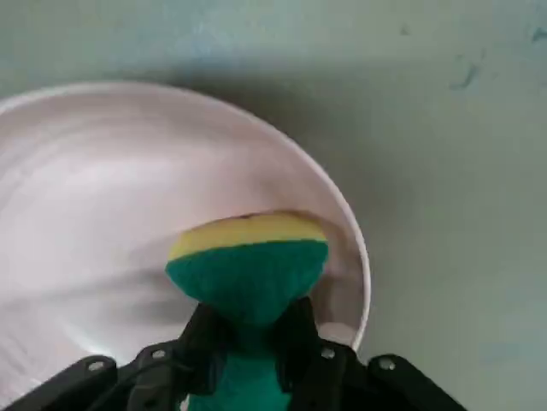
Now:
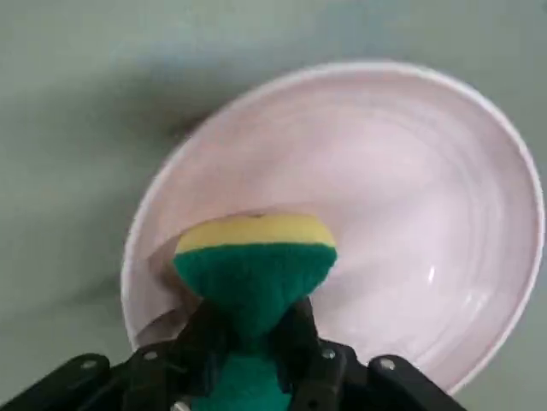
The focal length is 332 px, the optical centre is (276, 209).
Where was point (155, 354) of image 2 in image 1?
on the gripper
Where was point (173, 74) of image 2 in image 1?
out of view
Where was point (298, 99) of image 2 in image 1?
[104, 114]
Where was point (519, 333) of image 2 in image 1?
hidden
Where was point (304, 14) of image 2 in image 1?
[123, 25]
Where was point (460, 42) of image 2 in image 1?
[302, 79]
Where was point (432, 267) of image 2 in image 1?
hidden
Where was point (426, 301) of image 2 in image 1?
hidden
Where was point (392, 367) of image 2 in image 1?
on the gripper
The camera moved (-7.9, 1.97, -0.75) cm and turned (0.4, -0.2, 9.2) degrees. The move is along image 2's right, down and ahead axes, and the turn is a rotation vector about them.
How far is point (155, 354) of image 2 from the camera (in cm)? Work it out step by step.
Same point in image 1: it moves with the camera, so can't triangulate
Depth ≈ 10.1 cm
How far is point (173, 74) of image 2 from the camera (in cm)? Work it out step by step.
Same point in image 1: out of view, so can't triangulate
Depth ≈ 13.1 cm
